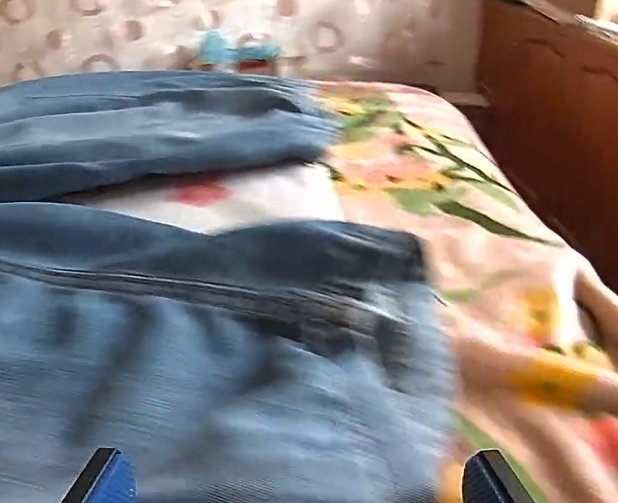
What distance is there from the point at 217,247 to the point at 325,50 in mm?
2152

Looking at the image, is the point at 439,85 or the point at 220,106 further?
the point at 439,85

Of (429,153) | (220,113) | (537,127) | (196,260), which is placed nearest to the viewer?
(196,260)

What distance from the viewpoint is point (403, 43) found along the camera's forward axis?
7.100 feet

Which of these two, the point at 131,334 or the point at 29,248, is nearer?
the point at 131,334

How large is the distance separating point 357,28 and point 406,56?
0.780 ft

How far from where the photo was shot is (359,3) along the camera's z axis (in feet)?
6.85

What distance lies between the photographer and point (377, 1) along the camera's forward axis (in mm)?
2077

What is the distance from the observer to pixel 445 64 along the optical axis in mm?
2209

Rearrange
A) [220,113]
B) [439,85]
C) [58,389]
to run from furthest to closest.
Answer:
[439,85] → [220,113] → [58,389]

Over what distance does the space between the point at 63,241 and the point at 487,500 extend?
17.9 cm

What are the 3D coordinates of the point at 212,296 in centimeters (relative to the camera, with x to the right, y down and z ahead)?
(-3.2, 1.5, 18.3)

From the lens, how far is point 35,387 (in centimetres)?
14.8

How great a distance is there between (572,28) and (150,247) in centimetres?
166.6

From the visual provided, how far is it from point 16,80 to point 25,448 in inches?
97.74

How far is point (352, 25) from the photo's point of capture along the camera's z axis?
6.984 feet

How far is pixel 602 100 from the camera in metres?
1.36

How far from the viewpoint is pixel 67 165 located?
0.24 metres

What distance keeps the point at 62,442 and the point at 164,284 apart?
69mm

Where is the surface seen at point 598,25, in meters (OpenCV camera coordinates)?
(0.858, -0.704, 1.381)

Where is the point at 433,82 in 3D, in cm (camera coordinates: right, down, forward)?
(53.1, -73.2, 224.4)

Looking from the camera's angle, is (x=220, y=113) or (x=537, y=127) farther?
(x=537, y=127)

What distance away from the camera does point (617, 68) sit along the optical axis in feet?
4.14
